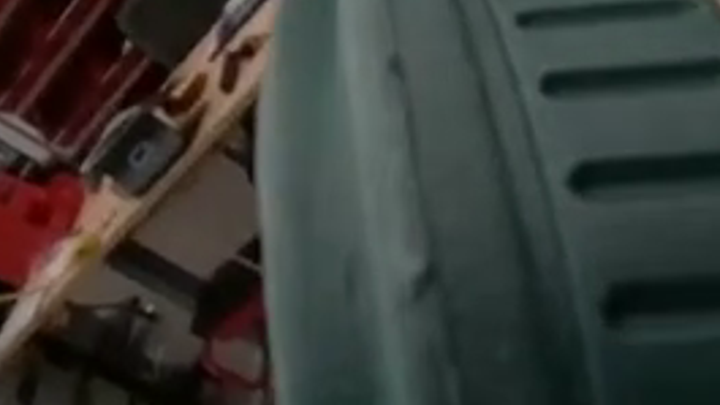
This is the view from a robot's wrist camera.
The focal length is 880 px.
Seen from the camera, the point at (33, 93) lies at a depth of 4.93 m.
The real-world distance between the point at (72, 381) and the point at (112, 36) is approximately 2.31 m.
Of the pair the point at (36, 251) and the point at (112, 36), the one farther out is the point at (112, 36).
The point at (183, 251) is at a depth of 3.13 m.
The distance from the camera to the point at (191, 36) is 2.79 m.
